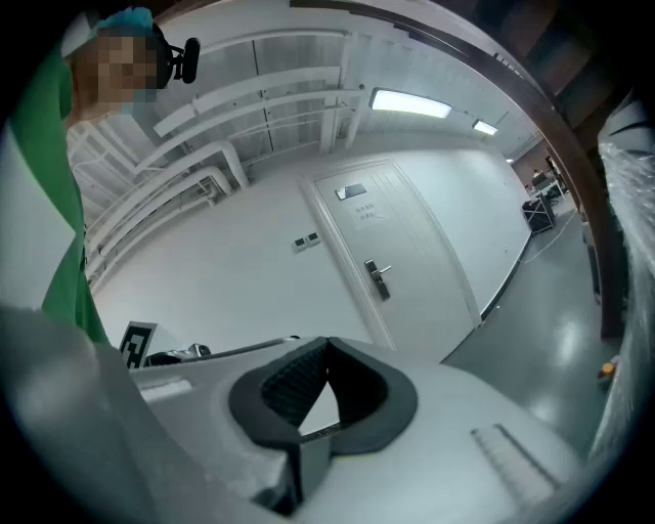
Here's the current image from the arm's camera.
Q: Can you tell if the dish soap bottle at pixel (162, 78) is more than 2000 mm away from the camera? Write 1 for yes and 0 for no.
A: There isn't a dish soap bottle in this view.
